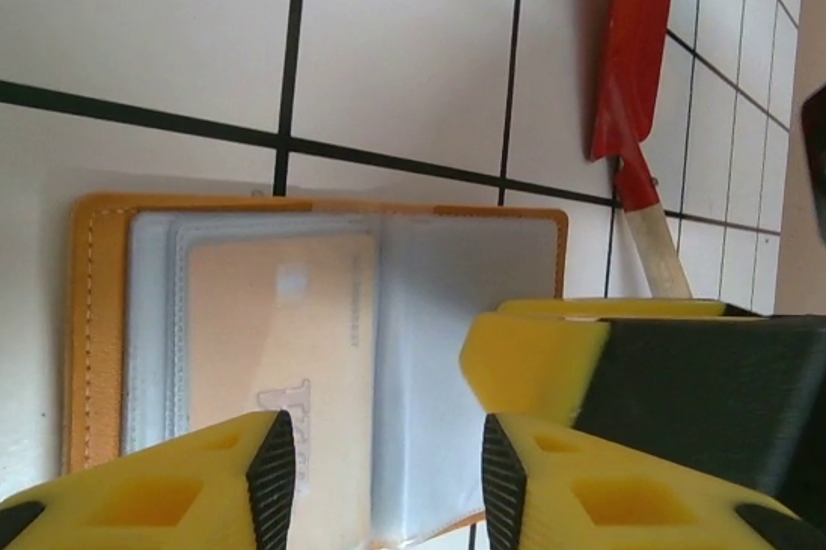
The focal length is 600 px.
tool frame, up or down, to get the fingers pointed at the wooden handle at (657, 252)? Down.
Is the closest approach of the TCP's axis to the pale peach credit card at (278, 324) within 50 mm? Yes.
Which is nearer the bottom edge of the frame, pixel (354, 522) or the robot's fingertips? Pixel (354, 522).
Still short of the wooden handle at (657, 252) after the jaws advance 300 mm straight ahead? No.
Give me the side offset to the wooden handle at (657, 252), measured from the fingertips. 129 mm to the right.
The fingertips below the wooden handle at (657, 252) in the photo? Yes.
